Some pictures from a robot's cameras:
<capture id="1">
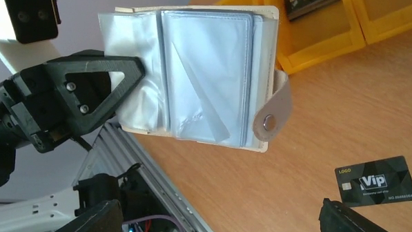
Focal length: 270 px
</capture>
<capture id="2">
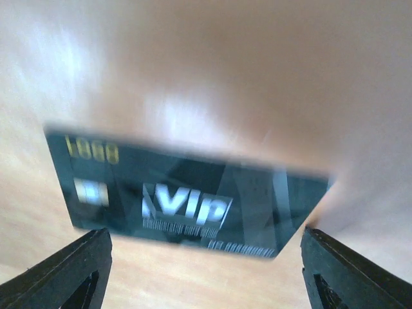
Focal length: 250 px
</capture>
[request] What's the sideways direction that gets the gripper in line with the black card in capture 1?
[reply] Right.
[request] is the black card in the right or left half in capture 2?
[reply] Left.
